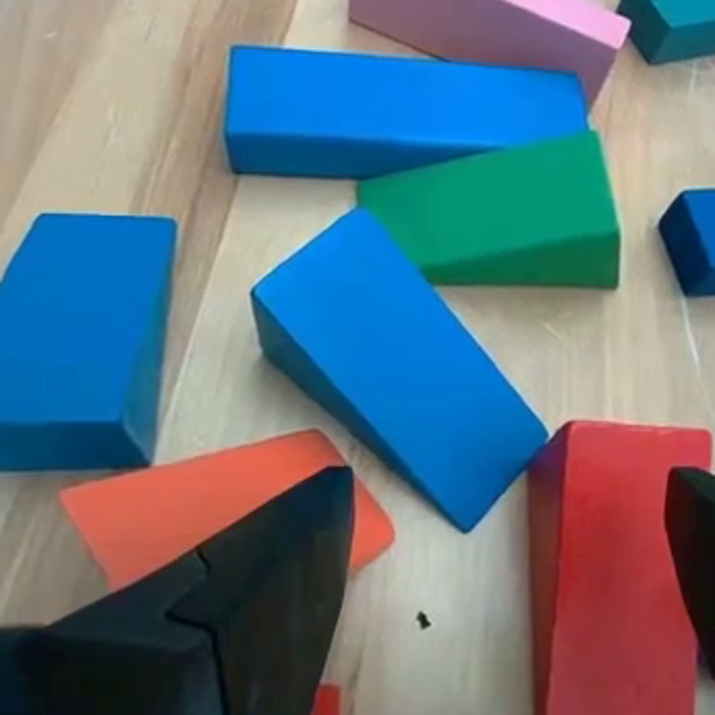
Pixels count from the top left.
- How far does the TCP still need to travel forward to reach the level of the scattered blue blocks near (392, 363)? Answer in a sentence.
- The fingertips would draw level with the scattered blue blocks near (392, 363) after a forward move of 29 millimeters.
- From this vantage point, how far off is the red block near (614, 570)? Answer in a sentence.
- Seen from the camera, the red block near (614, 570) lies at a depth of 122 millimeters.
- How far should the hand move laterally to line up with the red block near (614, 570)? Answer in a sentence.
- The TCP must translate sideways to align with the red block near (614, 570), by 20 millimeters right.
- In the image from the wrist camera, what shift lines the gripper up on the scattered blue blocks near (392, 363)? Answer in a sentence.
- The gripper is lined up with the scattered blue blocks near (392, 363) once it moves 22 millimeters left and 11 millimeters up.
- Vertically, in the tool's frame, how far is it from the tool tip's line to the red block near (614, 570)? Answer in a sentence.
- Measured in the wrist cam image, the red block near (614, 570)'s vertical distance from the end effector's aim line is 21 millimeters down.
